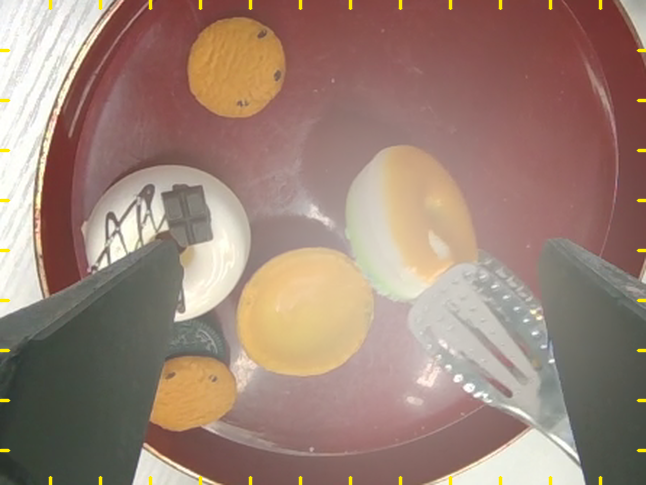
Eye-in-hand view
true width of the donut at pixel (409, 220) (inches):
2.1
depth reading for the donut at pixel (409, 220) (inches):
9.9
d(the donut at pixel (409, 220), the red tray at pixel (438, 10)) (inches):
4.2
